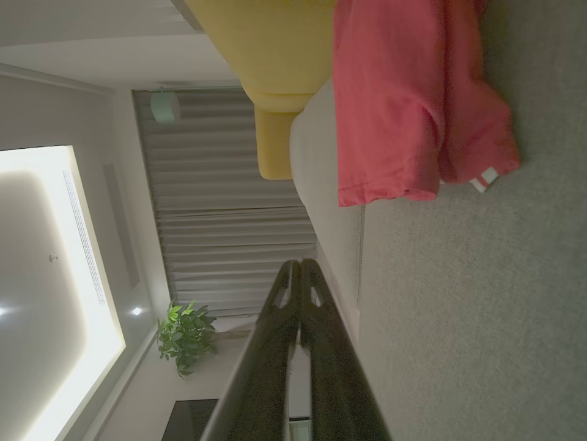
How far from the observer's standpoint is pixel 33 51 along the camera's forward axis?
5.824 feet

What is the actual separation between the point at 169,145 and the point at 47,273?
183.6cm

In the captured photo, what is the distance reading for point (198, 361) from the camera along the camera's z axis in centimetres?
340.8

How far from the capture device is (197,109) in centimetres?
353.8

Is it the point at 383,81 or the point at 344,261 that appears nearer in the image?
the point at 383,81

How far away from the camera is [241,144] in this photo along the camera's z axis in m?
3.651

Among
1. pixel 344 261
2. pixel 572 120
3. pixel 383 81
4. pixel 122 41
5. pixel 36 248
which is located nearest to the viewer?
pixel 572 120

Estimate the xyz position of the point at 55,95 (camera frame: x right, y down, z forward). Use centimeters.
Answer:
(-207.1, -108.8, 266.7)

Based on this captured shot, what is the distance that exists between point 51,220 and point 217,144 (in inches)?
71.94

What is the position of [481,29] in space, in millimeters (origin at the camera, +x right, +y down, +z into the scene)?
(101, -103, 165)

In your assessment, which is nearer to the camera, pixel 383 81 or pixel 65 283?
pixel 383 81

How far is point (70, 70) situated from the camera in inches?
90.81

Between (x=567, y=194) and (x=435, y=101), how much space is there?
6.9 centimetres

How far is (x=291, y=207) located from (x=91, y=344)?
2.707 m

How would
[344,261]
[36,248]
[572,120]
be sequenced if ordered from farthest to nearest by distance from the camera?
[36,248] → [344,261] → [572,120]

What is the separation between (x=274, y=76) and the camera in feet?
3.595

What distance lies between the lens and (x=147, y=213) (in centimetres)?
381.2

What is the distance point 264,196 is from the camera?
150.80 inches

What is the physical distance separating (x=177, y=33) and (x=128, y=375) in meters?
3.423

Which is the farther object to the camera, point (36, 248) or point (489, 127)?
point (36, 248)

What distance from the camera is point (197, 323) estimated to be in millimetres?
3405

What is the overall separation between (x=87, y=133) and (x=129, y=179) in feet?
2.318

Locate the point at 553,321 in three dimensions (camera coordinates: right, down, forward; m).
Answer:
(0.111, 0.043, 0.121)
